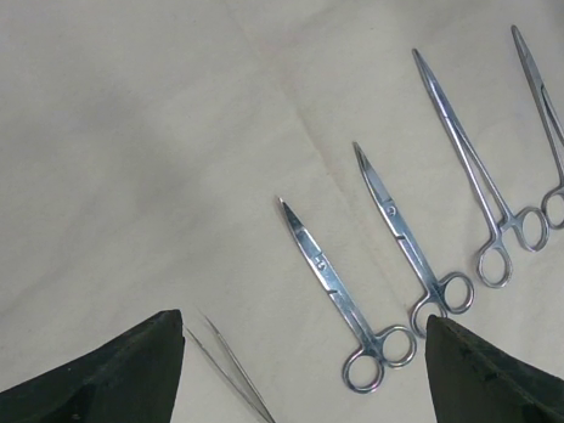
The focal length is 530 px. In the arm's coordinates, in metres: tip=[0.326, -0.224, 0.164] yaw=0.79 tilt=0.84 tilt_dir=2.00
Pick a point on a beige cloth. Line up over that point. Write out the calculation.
Beige cloth: at (66, 119)
Spot straight below the gripper: (207, 267)
Offset right in the image: about -0.067 m
Offset up in the image: about 0.073 m
Image right, in the arm's axes = (cos(yaw), sin(yaw)) = (cos(0.79), sin(0.79)) = (0.704, 0.710)
Image up, in the arm's axes = (-sin(yaw), cos(yaw)) = (-0.710, 0.704)
Move = offset right * image right + offset up * image up = -0.067 * (0.704, 0.710) + 0.073 * (-0.710, 0.704) = (-0.099, 0.004) m
Goal = tip + move = (0.326, -0.224) + (-0.099, 0.004) = (0.227, -0.220) m
Length of the move = sqrt((-0.099)^2 + 0.004^2) = 0.099 m
Lined up to begin with (within 0.02 m)? 0.099 >= 0.02, so no
